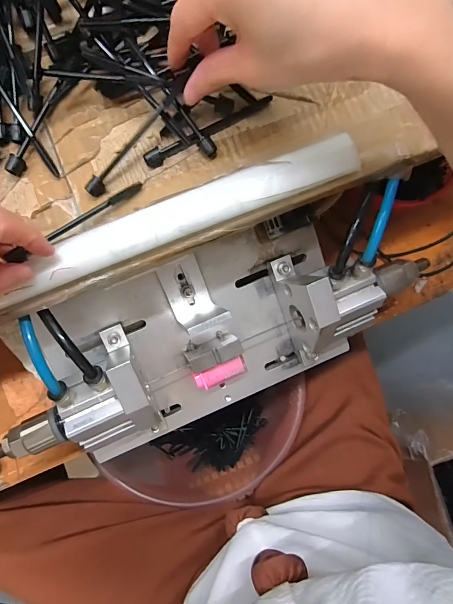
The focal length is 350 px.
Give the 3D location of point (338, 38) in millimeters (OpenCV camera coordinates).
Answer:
(48, -118, 168)

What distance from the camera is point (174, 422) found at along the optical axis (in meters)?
0.33

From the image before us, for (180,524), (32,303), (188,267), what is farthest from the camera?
(180,524)

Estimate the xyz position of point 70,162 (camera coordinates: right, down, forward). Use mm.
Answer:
(-111, -97, 240)

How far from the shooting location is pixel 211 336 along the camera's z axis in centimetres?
34.0

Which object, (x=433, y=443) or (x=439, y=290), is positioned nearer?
(x=439, y=290)

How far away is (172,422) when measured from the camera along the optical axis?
0.33 metres

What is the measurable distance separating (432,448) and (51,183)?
75.1cm

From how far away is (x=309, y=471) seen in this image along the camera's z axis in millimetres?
495

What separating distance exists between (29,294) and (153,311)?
0.12 metres

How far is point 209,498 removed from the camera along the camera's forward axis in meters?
0.56

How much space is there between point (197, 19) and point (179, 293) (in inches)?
7.60

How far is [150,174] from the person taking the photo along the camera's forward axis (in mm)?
246

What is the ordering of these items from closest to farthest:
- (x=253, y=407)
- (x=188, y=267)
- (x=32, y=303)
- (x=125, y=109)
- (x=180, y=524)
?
(x=32, y=303)
(x=125, y=109)
(x=188, y=267)
(x=180, y=524)
(x=253, y=407)

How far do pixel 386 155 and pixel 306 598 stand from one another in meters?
0.33

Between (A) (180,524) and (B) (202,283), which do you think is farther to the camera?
(A) (180,524)

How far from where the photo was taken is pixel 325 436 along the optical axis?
1.637 ft

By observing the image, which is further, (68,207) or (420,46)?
(68,207)

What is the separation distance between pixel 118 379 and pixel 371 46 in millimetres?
237

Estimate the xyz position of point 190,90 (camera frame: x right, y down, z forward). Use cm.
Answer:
(-2.4, -13.4, 22.7)

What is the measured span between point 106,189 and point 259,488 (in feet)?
1.52

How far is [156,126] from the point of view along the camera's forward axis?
249 mm

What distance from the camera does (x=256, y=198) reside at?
242mm
